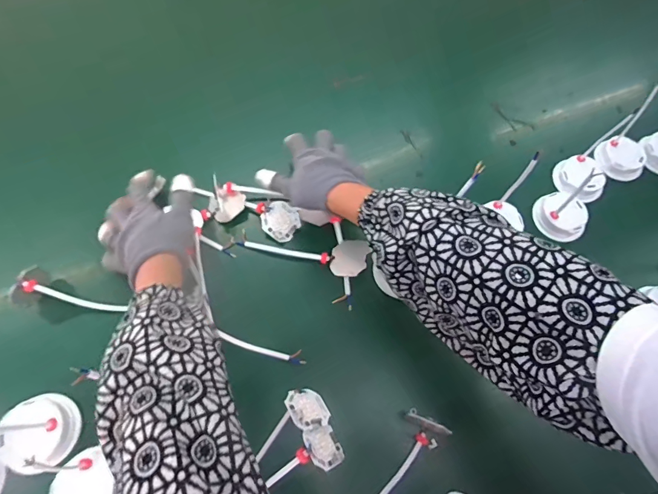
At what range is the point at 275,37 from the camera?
603mm

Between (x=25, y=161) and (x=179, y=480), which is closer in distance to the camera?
(x=179, y=480)

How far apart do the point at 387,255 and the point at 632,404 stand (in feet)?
0.65

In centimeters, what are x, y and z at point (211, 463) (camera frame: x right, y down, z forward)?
(-7.5, 14.0, 27.3)

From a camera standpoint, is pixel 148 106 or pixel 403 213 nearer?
pixel 403 213

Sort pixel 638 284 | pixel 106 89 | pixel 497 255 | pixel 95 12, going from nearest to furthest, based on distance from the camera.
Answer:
pixel 497 255 → pixel 638 284 → pixel 95 12 → pixel 106 89

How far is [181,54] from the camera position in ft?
2.10

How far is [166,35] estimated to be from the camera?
24.69 inches

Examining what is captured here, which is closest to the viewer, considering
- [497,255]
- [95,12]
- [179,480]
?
[179,480]

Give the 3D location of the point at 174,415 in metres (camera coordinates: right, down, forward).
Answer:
(-0.104, 0.115, 0.291)

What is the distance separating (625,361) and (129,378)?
330mm

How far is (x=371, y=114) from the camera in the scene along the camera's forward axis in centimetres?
62.3

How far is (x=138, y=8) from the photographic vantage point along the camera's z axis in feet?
2.00

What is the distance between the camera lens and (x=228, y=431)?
0.912 ft

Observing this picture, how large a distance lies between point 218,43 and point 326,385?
0.59m

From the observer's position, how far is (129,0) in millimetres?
605

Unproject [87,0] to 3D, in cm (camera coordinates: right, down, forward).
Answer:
(-33.4, -34.4, 60.8)

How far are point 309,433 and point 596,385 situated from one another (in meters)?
0.27

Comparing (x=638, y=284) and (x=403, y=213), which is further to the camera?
(x=638, y=284)

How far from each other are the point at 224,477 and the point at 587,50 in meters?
1.15

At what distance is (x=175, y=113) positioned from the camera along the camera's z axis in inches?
27.37

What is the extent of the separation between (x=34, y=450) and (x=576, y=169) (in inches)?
28.59

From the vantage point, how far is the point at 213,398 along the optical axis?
0.956ft
